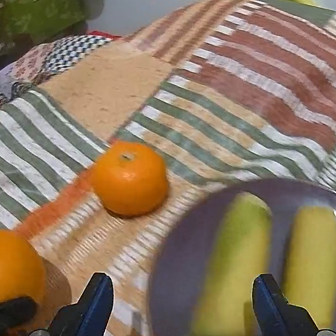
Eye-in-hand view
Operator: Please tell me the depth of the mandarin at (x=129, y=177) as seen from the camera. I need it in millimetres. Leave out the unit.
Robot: 229
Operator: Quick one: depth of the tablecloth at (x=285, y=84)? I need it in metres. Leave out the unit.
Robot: 0.296
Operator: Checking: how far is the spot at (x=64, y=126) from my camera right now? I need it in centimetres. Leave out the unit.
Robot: 29.5
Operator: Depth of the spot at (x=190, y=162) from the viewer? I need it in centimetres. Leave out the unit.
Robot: 28.0
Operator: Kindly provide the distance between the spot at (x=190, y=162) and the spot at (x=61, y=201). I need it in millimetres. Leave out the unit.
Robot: 126
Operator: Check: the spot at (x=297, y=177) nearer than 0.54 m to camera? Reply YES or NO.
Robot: YES
